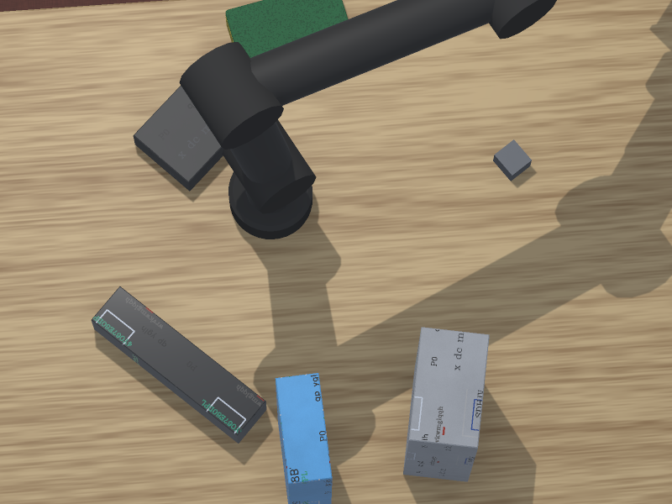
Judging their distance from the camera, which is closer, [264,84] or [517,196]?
[264,84]

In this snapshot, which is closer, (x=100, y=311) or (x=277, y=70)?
(x=277, y=70)

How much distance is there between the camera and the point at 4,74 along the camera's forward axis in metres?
2.500

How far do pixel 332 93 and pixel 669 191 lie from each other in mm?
327

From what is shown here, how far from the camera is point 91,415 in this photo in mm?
2413

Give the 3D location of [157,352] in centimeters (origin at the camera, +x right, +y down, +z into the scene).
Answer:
(-16.0, 9.0, 239.0)

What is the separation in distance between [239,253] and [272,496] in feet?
0.754

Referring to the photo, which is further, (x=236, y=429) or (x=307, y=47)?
(x=236, y=429)

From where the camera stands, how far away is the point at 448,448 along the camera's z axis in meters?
2.267

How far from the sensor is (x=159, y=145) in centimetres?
245.2

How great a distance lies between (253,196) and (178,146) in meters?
0.134

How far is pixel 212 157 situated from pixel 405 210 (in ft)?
0.606

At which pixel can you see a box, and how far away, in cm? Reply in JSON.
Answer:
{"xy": [180, 140], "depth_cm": 245.3}

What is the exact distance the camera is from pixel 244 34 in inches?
97.57

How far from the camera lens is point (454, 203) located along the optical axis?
246.9cm

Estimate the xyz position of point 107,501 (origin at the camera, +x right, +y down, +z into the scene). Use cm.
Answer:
(-20.5, 22.5, 239.1)

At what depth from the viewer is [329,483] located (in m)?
2.234

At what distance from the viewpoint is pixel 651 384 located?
2425mm
